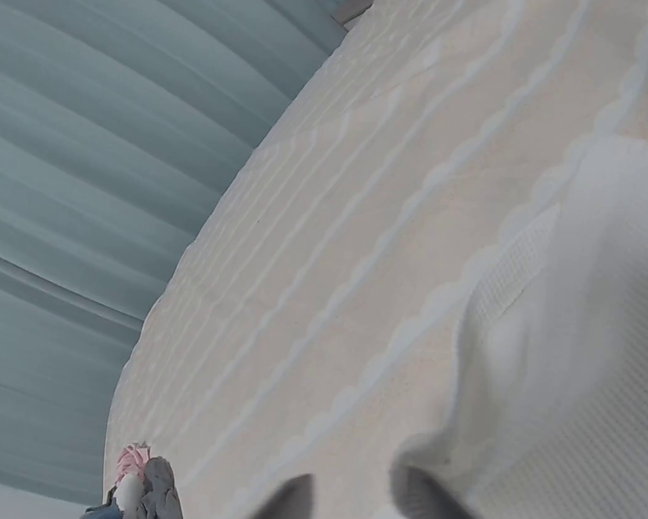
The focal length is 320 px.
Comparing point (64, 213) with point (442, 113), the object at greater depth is point (64, 213).
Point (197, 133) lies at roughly 1048 mm from the camera.
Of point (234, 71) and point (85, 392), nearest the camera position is point (234, 71).
